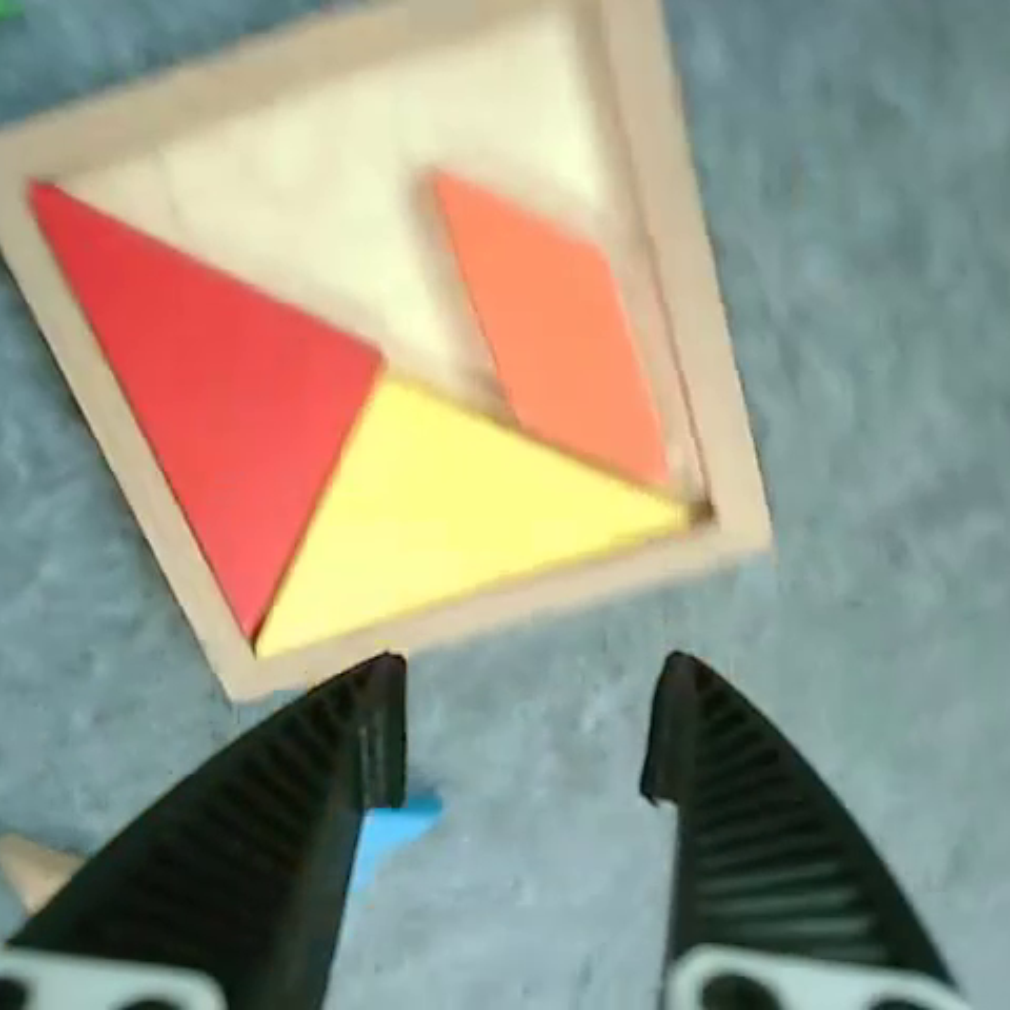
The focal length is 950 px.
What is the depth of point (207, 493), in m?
0.187
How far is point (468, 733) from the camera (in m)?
0.221
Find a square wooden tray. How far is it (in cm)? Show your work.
Position in the image: (668, 274)
Endpoints: (84, 417), (707, 238)
Apparent size = √((707 − 84)² + (417 − 238)²) = 648 px
Physical size ≈ 12.2 cm
Depth = focal length × physical size ÷ apparent size = 950 × 12.2 ÷ 648 = 17.9 cm
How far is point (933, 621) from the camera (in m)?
0.211
